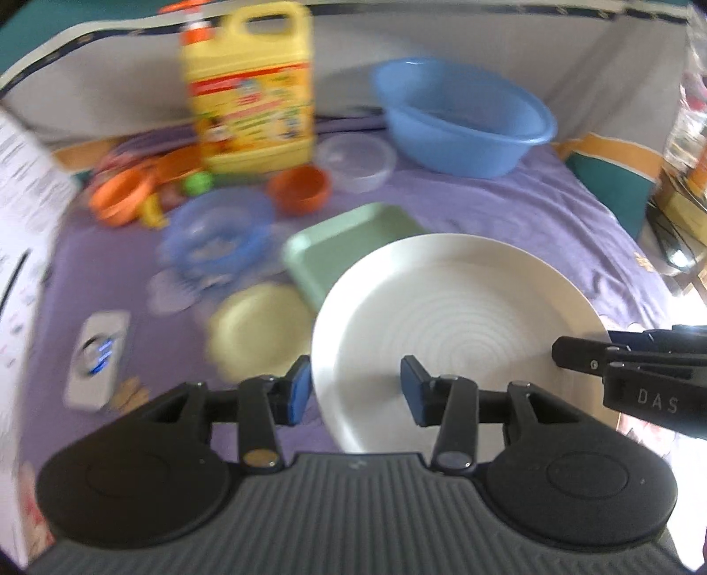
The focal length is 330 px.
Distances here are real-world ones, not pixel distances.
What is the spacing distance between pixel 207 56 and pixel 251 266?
247 mm

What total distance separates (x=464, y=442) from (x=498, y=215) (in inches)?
14.31

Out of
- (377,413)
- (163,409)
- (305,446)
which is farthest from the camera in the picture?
(305,446)

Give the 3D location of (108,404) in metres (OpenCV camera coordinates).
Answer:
(-0.224, 0.108, 0.219)

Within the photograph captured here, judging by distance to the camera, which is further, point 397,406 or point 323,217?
point 323,217

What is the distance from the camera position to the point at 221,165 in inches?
15.37

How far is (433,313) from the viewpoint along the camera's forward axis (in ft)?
0.612

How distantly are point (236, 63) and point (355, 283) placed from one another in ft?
0.981

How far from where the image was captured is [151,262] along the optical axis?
1.053 ft

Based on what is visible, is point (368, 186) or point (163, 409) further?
point (368, 186)

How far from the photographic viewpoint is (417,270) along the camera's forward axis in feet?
0.656

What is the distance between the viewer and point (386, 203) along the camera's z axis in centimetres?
38.0

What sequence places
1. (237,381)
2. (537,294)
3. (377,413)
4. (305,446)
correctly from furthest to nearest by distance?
(237,381), (305,446), (537,294), (377,413)

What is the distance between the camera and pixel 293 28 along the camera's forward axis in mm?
285

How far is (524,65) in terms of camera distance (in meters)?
0.444

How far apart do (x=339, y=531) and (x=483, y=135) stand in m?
0.373

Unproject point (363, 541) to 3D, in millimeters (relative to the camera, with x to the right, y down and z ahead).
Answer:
(1, 40, 40)

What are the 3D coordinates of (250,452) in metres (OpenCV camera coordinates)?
(-0.023, 0.037, 0.063)

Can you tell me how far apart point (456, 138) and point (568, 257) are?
0.196 metres

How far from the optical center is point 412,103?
49.6 cm

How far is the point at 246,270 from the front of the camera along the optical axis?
12.45 inches

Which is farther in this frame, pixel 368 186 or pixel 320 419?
pixel 368 186

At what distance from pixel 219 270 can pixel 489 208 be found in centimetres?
32.1
